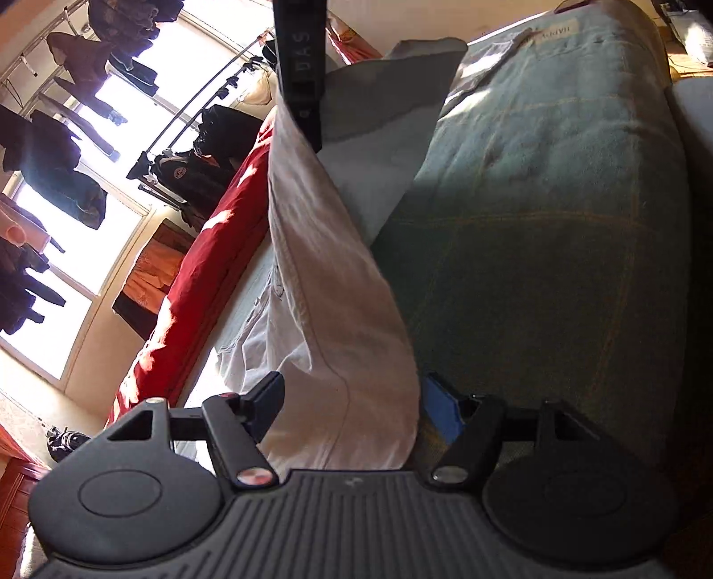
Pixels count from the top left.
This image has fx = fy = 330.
The depth of the point at (289, 158) is 163mm.
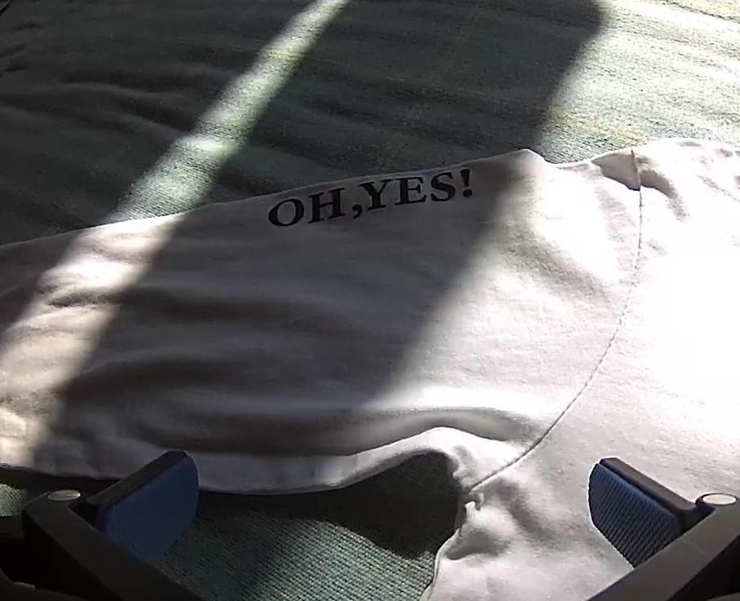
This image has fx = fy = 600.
The depth of the point at (541, 305) is 213mm.
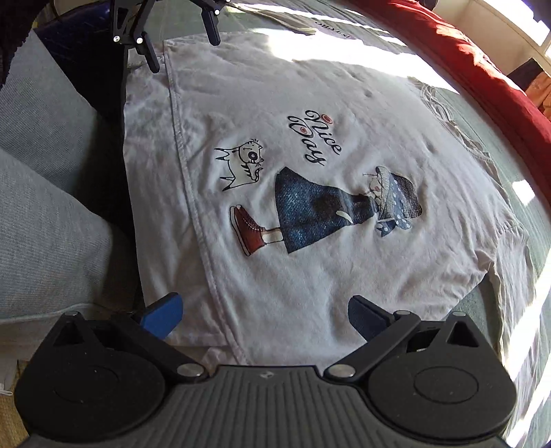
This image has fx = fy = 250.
The depth of the point at (196, 159) is 200mm.
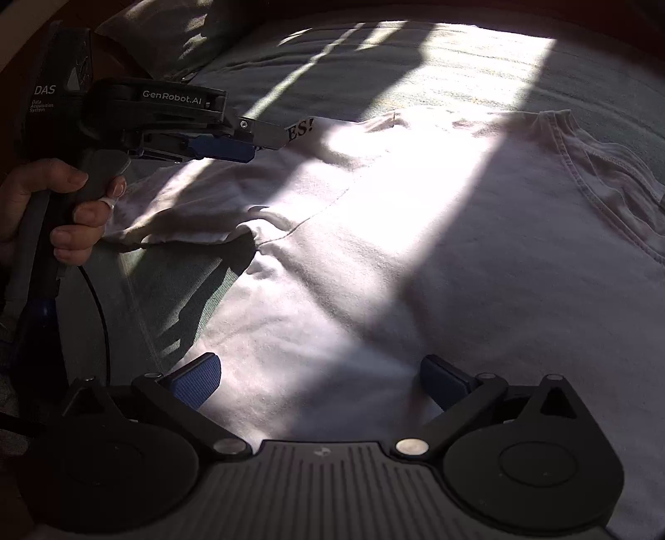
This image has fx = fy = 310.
The depth of the point at (474, 335) is 134mm.
